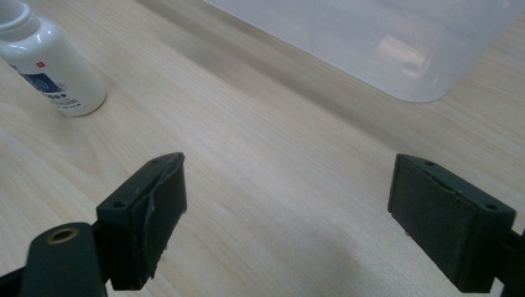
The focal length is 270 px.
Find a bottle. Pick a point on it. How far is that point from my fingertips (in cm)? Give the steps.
Where the fingertips would meet: at (283, 164), depth ≈ 11.2 cm
Bottle: at (50, 68), depth ≈ 14.1 cm
Forward = object depth - fingertip depth = 14.1 - 11.2 = 2.9 cm
Right of the fingertips ≈ -12.1 cm
Down from the fingertips ≈ -4.9 cm
Straight-line distance = √(forward² + right² + down²) = √(2.9² + (-12.1)² + (-4.9)²) = 13.4 cm
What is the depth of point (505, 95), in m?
0.169
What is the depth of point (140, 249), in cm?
6.5
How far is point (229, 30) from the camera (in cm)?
21.0
